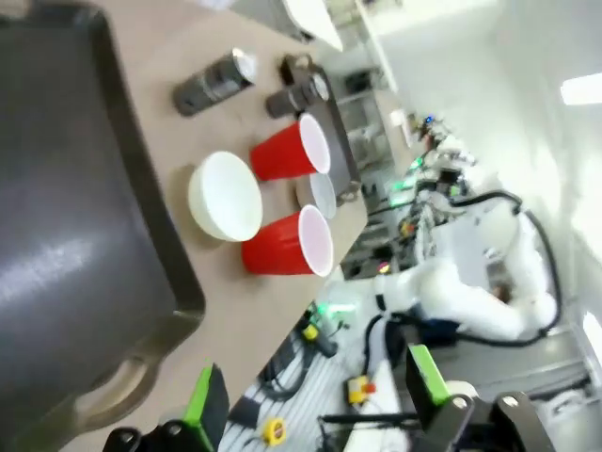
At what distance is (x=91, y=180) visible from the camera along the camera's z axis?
279 millimetres

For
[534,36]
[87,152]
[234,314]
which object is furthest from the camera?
[534,36]

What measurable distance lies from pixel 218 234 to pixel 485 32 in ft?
14.498

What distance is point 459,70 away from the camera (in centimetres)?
355.1

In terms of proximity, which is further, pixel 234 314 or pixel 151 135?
pixel 234 314

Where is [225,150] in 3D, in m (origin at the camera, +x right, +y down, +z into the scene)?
(-0.113, -0.121, 0.492)

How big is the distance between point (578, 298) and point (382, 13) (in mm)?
3966

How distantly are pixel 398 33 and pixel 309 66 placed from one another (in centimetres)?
323.6

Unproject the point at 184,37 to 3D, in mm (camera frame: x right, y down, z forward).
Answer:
(-177, -296, 443)

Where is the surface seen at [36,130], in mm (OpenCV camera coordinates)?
(-233, -89, 227)

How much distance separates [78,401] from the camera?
0.214m

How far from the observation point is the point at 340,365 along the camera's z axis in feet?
3.405

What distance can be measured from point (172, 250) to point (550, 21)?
12.658 ft

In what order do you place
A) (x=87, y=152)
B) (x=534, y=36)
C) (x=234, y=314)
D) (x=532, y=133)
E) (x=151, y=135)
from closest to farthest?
(x=87, y=152) → (x=151, y=135) → (x=234, y=314) → (x=534, y=36) → (x=532, y=133)

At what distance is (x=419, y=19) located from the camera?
3.132m

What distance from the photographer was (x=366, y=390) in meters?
1.026

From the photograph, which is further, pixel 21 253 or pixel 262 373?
pixel 262 373

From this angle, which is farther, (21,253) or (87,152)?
(87,152)

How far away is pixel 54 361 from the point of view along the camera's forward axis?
20.7 centimetres

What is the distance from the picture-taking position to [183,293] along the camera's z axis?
349 millimetres

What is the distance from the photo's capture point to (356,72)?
3.550 meters

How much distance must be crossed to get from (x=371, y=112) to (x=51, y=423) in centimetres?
299.4

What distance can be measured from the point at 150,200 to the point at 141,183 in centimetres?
2.0
